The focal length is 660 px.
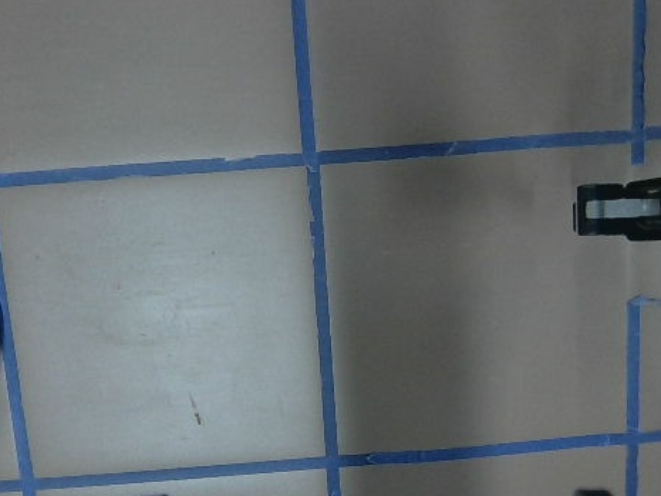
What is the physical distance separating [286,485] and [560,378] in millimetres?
232

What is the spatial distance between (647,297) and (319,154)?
276 mm

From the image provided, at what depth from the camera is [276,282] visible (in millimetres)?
495

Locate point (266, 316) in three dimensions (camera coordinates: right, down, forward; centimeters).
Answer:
(-4.9, 5.2, 49.8)

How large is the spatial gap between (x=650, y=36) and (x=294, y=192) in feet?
0.921

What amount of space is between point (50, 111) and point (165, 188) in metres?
0.097

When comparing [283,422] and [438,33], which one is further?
[283,422]

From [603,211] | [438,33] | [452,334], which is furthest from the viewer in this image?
[452,334]

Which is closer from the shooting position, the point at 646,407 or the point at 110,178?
the point at 110,178

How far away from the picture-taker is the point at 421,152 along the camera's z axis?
19.16 inches

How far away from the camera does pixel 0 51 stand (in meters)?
0.463

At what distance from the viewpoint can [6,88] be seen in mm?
467

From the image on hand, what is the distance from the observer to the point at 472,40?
0.477 metres

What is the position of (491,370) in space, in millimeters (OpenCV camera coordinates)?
(125, 95, 512)

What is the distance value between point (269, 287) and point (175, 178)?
10.6cm

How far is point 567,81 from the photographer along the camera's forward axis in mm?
484

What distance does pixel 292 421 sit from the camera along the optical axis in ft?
1.675

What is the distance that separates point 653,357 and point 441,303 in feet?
0.572

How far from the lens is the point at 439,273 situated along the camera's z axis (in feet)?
1.639

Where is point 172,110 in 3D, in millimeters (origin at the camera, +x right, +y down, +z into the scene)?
(-114, -99, 474)

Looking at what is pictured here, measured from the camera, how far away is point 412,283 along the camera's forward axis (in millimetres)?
500

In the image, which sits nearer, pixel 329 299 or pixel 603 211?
pixel 603 211

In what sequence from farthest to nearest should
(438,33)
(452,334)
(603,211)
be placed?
1. (452,334)
2. (438,33)
3. (603,211)
